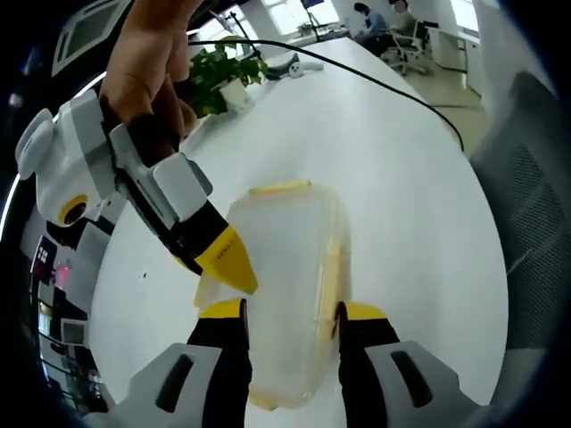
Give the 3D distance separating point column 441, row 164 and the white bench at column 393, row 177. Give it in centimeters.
8.1
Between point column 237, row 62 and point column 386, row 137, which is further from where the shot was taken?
point column 237, row 62
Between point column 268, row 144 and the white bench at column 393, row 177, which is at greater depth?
point column 268, row 144
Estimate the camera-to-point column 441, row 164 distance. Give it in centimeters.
18.9
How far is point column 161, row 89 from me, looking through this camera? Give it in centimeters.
8.8
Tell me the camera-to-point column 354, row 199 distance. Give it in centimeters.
21.8
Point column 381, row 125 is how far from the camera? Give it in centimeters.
26.9
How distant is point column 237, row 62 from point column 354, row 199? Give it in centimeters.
55.6
